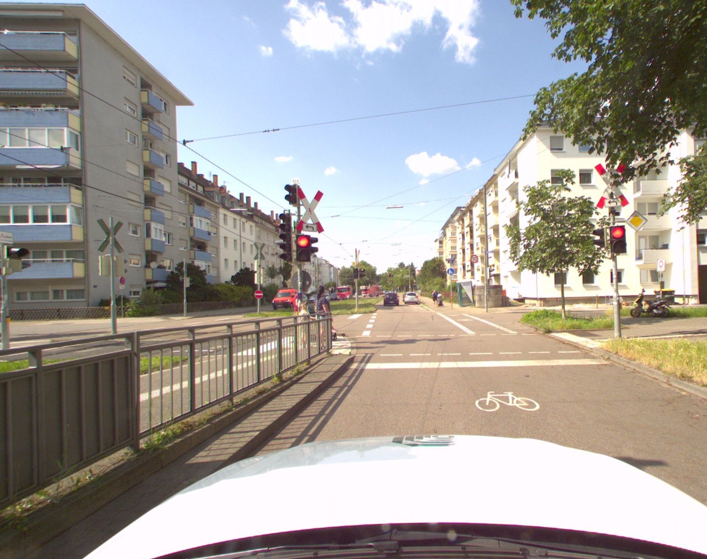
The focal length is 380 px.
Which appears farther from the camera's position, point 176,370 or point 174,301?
point 174,301

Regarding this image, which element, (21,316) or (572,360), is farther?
(21,316)

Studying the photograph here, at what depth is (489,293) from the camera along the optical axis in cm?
2864

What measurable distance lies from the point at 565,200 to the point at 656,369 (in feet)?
34.9

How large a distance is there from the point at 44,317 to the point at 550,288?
38.7 m

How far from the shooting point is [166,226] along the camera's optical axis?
141 ft

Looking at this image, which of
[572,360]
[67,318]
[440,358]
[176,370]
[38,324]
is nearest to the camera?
[176,370]

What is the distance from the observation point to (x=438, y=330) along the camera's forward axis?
14.2 meters

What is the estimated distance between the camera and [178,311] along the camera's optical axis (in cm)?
3600

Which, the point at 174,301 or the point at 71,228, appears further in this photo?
the point at 174,301

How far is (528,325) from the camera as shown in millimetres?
14171

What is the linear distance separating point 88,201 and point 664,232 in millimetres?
45872

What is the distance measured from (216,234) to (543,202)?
1955 inches

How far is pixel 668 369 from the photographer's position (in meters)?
5.27

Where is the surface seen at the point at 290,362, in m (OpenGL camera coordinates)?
(-1.00, -1.39, -6.71)

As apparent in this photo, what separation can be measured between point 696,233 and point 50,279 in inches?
1931

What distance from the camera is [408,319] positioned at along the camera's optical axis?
66.4 feet

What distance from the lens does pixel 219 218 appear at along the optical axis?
188ft

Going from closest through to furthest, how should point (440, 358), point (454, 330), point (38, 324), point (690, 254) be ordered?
point (440, 358) → point (454, 330) → point (690, 254) → point (38, 324)

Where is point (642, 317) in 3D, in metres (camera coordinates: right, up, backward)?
(13.67, -1.76, -15.95)

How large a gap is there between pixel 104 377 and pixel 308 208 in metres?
8.69

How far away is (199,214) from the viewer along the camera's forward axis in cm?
5114

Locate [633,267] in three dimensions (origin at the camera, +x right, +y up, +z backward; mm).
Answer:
(23206, 999, -28255)
